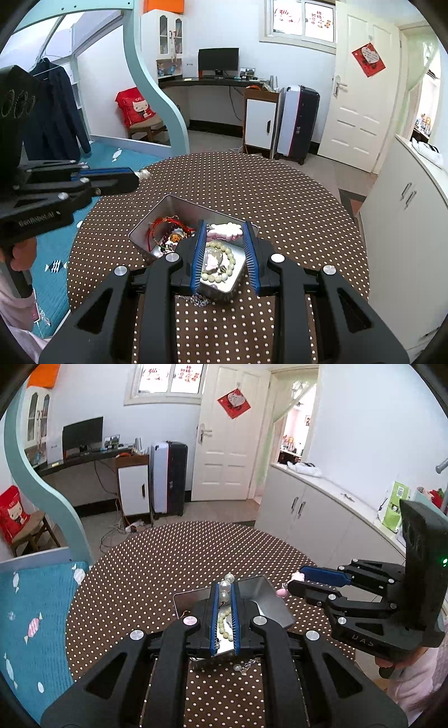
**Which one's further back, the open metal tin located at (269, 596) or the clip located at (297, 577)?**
open metal tin

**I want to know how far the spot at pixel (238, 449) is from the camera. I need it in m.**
1.97

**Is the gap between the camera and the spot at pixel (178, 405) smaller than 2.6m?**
Yep

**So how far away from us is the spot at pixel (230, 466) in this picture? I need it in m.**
2.09

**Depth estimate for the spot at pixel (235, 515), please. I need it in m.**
2.09

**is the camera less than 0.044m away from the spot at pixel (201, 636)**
Nope

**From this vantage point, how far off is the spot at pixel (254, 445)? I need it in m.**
2.00

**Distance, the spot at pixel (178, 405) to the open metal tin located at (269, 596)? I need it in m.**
2.11

